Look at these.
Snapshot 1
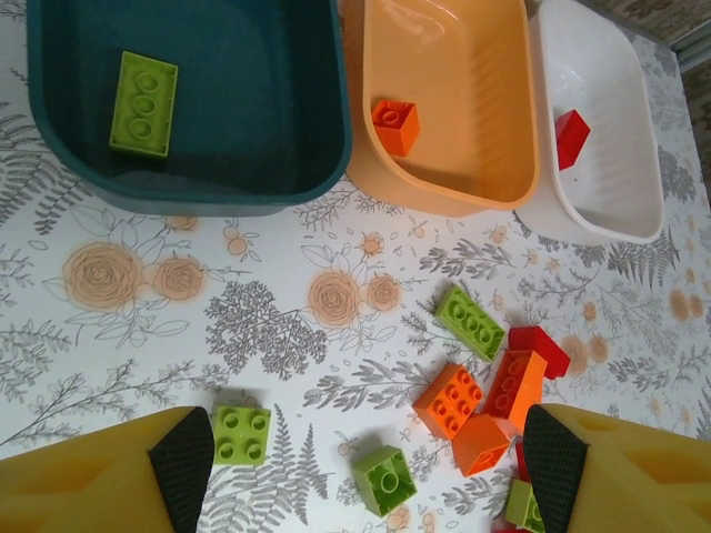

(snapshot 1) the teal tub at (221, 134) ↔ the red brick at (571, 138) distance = 35.0 cm
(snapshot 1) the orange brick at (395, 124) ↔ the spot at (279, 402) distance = 22.5 cm
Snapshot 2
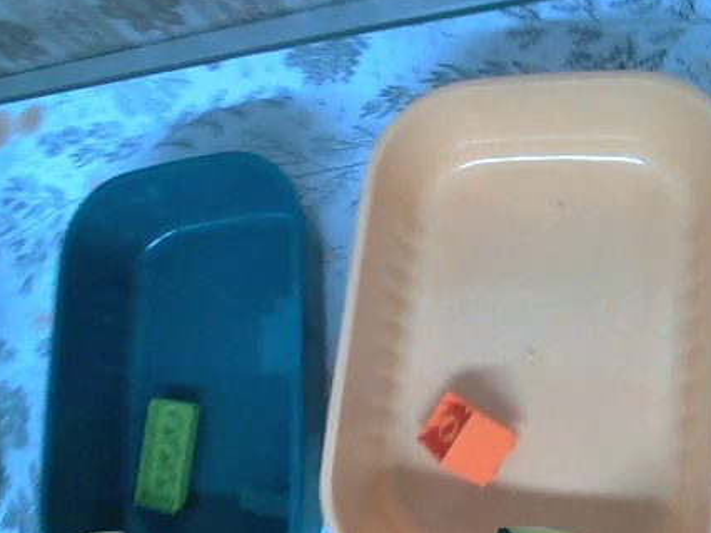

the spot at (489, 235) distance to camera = 36.5 cm
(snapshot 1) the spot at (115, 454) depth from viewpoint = 6.9 cm
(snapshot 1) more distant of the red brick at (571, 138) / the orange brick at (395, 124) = the red brick
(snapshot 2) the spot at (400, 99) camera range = 41.3 cm
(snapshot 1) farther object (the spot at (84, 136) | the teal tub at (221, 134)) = the teal tub at (221, 134)
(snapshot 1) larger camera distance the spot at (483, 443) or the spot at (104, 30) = the spot at (483, 443)
